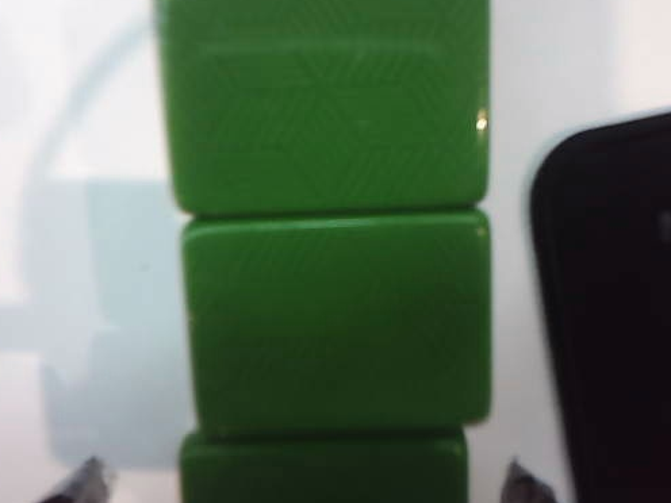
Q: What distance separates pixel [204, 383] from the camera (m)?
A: 0.091
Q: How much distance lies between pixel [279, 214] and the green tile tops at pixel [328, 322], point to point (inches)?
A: 0.7
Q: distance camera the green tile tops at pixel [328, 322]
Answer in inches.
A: 3.5
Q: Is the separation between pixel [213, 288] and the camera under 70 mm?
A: No
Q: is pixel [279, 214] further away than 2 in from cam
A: Yes
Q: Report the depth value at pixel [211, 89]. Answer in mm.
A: 82
